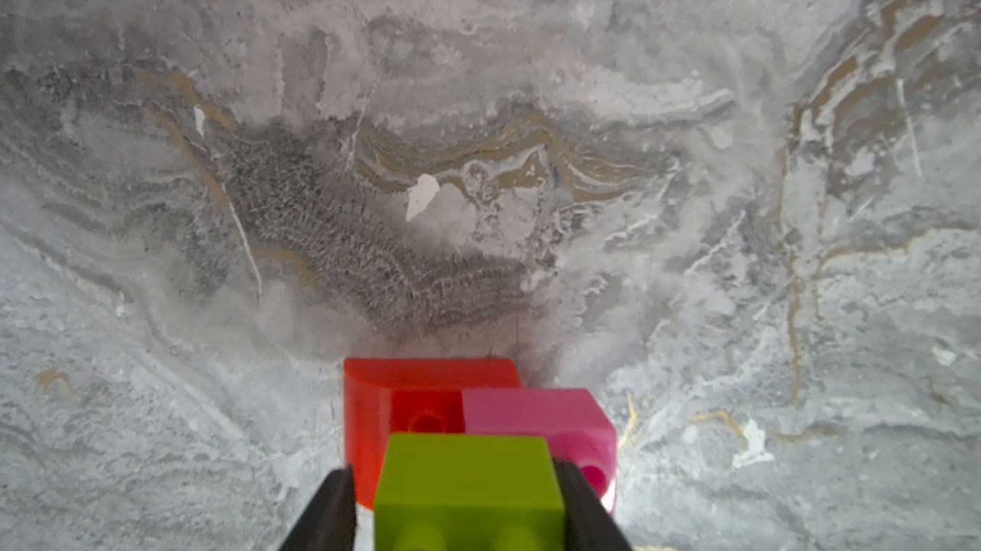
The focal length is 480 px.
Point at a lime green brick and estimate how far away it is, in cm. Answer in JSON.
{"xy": [470, 503], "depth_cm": 7.1}
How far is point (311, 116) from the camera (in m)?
0.128
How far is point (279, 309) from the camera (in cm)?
13.3
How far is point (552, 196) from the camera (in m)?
0.131
